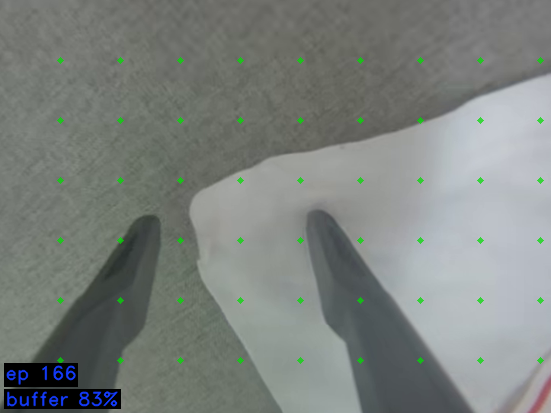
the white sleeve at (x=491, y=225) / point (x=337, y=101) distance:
55 millimetres
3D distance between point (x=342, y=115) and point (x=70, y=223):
89 millimetres
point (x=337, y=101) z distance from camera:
99 millimetres
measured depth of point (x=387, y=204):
107 millimetres
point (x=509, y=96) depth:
95 millimetres
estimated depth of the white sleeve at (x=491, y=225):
106 millimetres
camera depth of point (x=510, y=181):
101 millimetres
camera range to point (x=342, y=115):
100 millimetres
